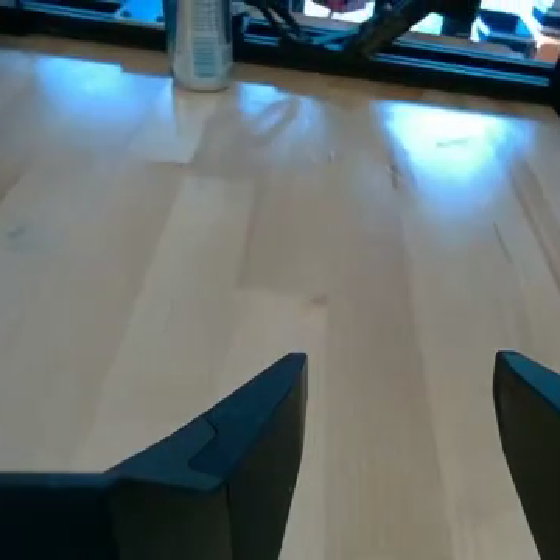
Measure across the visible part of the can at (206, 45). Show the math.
Real span ≈ 5.0 cm
Opposite edges: (167, 45), (231, 45)
Apparent span = 231 - 167 = 64 px
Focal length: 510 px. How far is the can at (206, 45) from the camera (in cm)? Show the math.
Depth = focal length × real span / apparent span = 510 × 5.0 / 64 = 39.8 cm
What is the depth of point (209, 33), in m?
0.38
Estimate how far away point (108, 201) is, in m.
0.29
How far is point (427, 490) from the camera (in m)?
0.20
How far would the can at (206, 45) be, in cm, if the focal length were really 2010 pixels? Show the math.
Depth = focal length × real span / apparent span = 2010 × 5.0 / 64 = 157.0 cm
